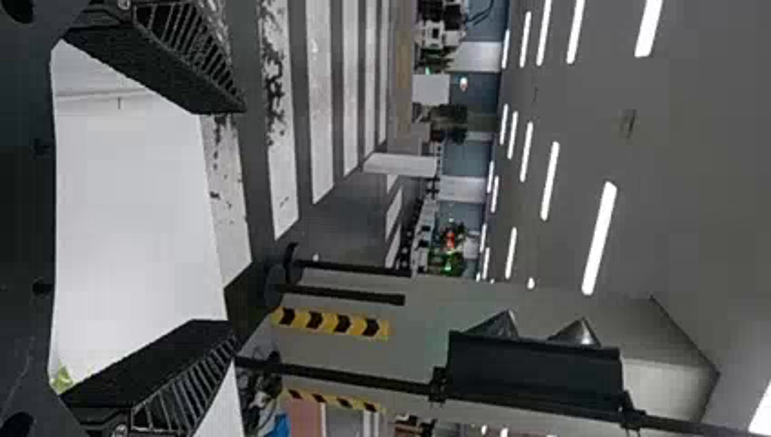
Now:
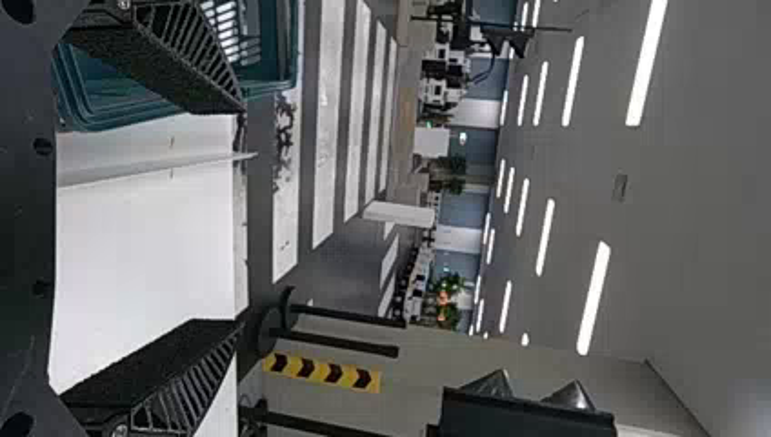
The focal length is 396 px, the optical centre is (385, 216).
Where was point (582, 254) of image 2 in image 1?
[588, 196]
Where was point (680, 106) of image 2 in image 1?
[695, 30]
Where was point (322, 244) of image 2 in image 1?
[323, 199]
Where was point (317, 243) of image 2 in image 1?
[318, 197]
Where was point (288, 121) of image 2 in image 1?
[276, 70]
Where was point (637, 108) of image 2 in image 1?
[647, 37]
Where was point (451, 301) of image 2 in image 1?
[457, 250]
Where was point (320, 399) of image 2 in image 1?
[330, 348]
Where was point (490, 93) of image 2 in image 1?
[490, 34]
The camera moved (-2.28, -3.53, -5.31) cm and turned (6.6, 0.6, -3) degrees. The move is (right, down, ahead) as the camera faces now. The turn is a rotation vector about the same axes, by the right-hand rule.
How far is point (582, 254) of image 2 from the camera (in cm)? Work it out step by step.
In image 1: (588, 196)
Lens distortion: small
With the camera's turn undone = (588, 196) rotated by (-6.6, -0.6, 3) degrees = (583, 252)
Disparity in y = 252 - 254 = -2 px, too small to triangulate
Estimated depth ≈ 456.8 cm
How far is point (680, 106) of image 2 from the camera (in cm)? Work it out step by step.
In image 1: (695, 30)
Lens distortion: small
With the camera's turn undone = (695, 30) rotated by (-6.6, -0.6, 3) degrees = (683, 99)
Disparity in y = 99 - 106 = -7 px, too small to triangulate
Estimated depth ≈ 289.6 cm
